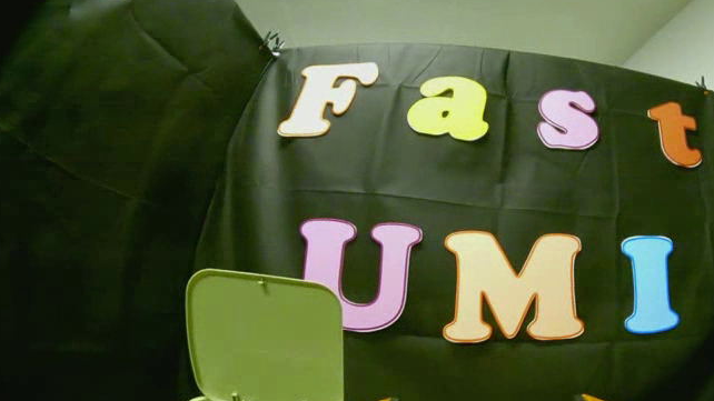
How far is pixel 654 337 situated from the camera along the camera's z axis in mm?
538

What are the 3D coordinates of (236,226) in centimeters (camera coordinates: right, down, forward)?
(-35.4, 7.3, 97.4)

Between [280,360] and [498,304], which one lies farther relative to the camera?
[498,304]

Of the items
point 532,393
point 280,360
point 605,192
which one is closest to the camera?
point 280,360

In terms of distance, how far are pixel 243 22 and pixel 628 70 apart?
1235mm

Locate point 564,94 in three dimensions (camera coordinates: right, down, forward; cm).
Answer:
(55.9, -36.2, 83.4)

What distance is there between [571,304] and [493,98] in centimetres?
66.6

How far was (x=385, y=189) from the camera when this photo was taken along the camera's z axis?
88.1cm

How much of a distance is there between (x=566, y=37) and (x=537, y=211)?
173.4 cm

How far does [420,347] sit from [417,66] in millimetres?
885

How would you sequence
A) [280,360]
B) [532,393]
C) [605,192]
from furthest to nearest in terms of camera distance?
[605,192] > [532,393] > [280,360]

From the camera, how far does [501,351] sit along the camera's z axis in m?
0.67

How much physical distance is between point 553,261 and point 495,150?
0.36 m

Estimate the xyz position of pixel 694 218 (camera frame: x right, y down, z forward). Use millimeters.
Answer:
(849, 35, 593)

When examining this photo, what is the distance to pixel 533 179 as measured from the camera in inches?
31.12

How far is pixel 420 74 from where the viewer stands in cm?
98.3

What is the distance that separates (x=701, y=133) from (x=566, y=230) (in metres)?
0.60

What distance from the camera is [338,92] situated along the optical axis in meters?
1.03

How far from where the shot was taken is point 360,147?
94.4 cm

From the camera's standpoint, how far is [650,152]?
2.294 feet

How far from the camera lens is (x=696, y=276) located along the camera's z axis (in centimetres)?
54.1

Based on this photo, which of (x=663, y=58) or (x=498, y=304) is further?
(x=663, y=58)

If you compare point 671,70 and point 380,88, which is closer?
point 380,88
